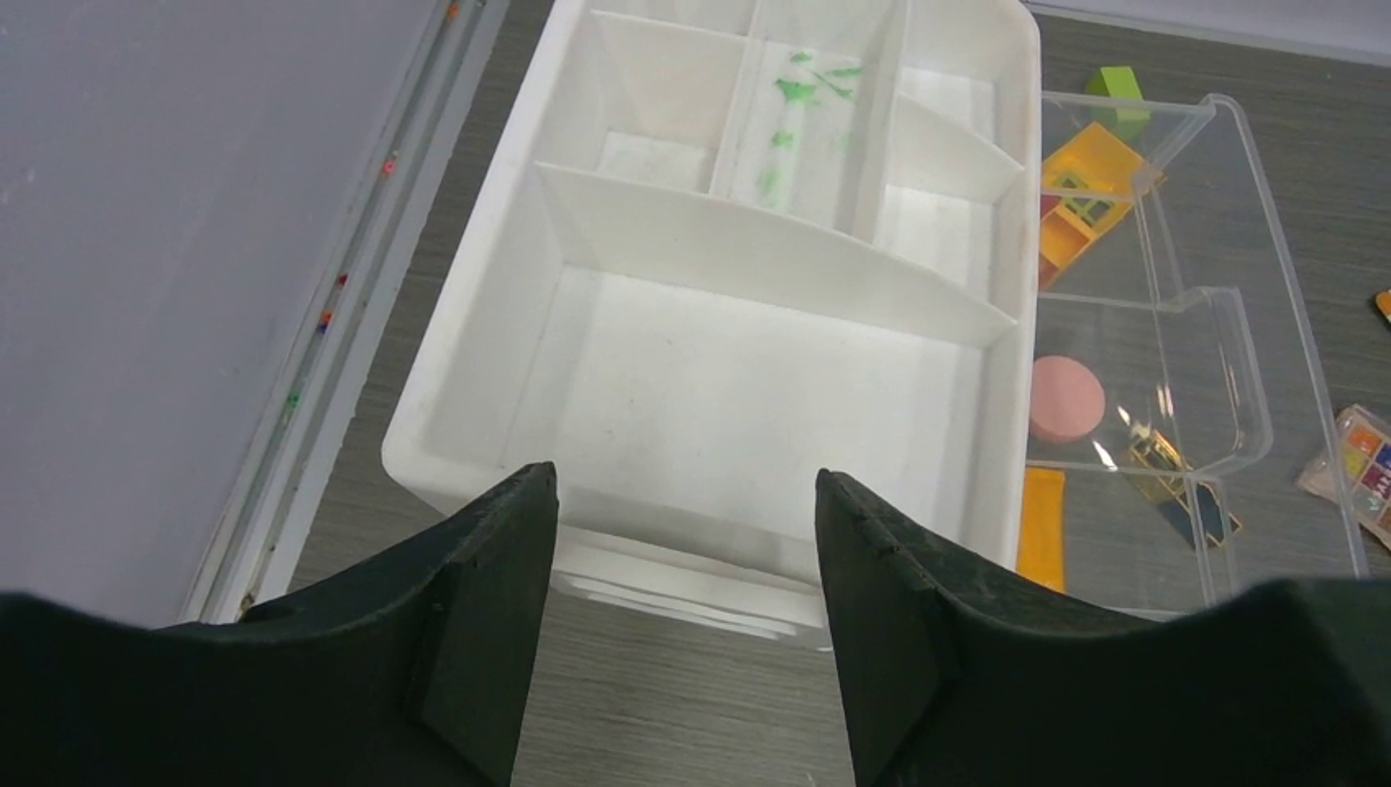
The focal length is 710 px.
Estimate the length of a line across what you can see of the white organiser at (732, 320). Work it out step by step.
Physical size ~ 18.0 cm
Edge pixels: (440, 299), (1032, 328)
Size in the image = sqrt((1032 - 440)**2 + (328 - 299)**2) = 593 px
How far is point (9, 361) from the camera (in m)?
0.312
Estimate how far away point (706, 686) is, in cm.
39.6
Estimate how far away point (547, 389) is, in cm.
23.6
